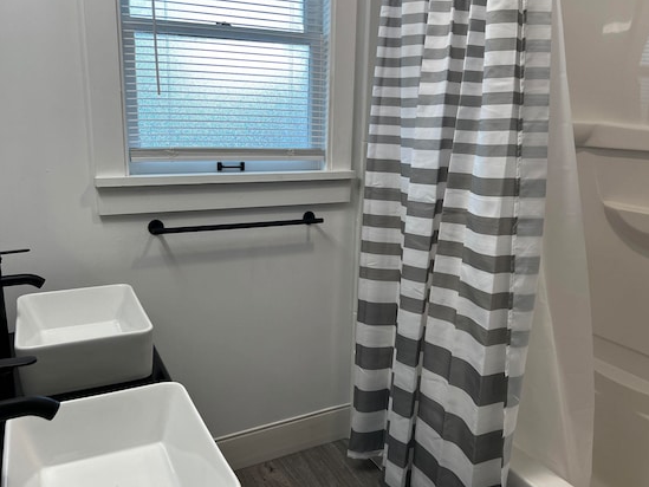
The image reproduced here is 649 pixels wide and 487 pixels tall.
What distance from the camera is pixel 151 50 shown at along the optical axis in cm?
158

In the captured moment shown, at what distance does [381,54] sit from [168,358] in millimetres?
1178

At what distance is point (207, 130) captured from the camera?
171cm

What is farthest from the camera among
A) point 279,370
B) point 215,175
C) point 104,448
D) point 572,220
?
point 279,370

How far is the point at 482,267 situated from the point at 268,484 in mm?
1179

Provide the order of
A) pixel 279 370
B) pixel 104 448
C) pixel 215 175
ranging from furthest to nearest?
pixel 279 370, pixel 215 175, pixel 104 448

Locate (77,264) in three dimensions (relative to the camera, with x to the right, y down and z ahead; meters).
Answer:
(-0.72, 0.06, 1.58)

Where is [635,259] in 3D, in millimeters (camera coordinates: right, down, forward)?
(988, 51, 1740)

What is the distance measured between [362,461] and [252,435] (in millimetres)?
426

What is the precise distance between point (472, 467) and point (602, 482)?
2.40 feet

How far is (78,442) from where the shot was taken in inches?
40.1

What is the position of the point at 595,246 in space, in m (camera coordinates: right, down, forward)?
(0.91, 0.01, 1.84)

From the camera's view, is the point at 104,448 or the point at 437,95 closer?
the point at 104,448

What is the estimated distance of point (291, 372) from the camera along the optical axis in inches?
79.5

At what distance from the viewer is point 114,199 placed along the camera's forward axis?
157 cm

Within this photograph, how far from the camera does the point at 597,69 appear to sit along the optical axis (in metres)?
1.79

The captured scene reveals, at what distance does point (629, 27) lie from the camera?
1.69m

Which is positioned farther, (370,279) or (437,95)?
(370,279)

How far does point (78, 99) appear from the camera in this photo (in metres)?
1.50

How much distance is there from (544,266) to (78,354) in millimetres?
1048

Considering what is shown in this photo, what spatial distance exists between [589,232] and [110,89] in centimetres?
157

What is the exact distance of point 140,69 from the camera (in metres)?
1.58

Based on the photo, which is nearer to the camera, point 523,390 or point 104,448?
point 104,448
